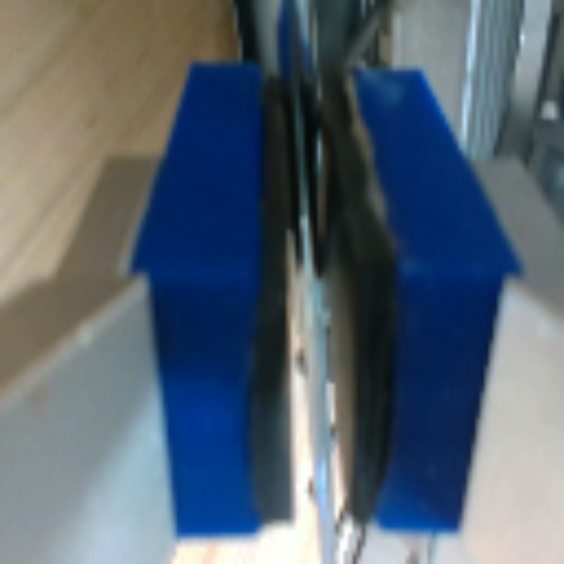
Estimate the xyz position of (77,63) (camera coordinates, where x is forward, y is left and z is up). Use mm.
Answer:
(150, 56, 44)

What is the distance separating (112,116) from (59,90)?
2.1 cm

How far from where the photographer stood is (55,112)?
147mm

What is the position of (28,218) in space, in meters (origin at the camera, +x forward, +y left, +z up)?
(0.146, 0.068, 0.012)

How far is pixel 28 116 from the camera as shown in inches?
5.53

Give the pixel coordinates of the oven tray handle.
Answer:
(315,288)

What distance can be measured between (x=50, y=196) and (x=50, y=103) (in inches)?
0.74

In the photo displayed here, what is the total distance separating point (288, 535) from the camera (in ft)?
1.399

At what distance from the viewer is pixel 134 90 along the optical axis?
0.568 ft

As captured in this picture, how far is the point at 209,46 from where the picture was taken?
0.202 meters

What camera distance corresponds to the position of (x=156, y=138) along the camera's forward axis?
0.187 m

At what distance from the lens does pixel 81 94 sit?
154mm

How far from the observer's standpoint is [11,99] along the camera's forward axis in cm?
13.5

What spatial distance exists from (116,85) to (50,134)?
0.087ft
